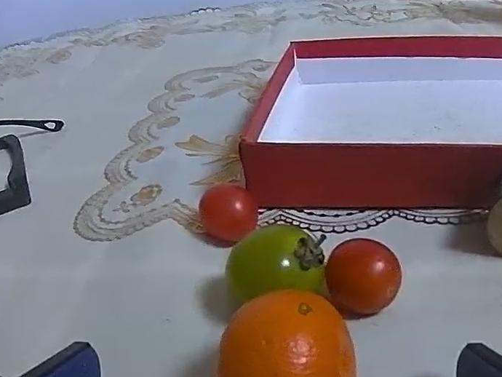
Input: If the picture were mirrored top-to-bottom, would the green tomato @ (276,255) then sit nearer the bottom edge than the orange @ (284,351)?
Output: yes
Input: Hit the red box @ (353,121) from its right side, as seen in the image: would it move toward the picture's middle?
Output: yes
Input: Would a hand coming straight in from the left edge of the frame pass the orange @ (284,351)'s horizontal position before reaching the red tomato @ (365,275)'s?
Output: yes
Input: Which direction, right or left as seen by the camera, moves the smaller cherry tomato @ (228,209) horizontally farther from the red tomato @ (365,275)?
Output: left
Input: Would it be incorrect to say the orange @ (284,351) sits farther from the lens than the smaller cherry tomato @ (228,209)?
Output: yes
